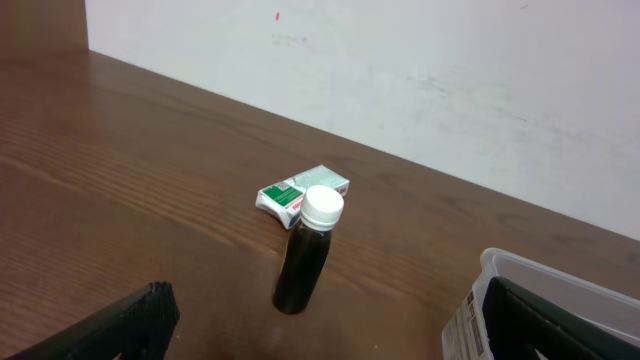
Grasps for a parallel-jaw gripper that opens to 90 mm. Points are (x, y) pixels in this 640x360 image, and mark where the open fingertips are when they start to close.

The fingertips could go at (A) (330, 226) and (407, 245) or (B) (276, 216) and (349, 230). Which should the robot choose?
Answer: B

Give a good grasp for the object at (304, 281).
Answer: [[281, 219], [345, 241]]

